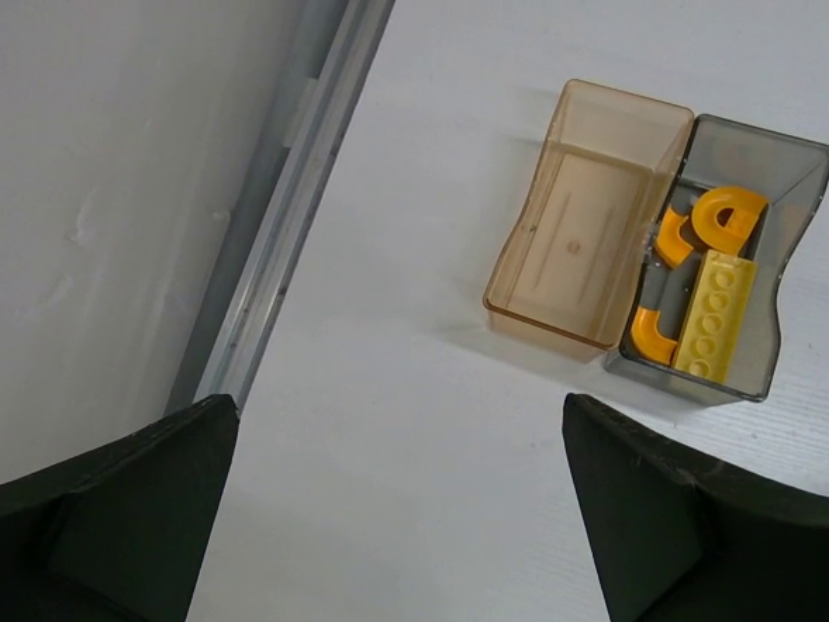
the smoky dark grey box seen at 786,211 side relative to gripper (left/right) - Right
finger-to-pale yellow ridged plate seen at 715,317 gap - 11.2 inches
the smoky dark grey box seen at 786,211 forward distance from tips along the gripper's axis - 7.9 inches
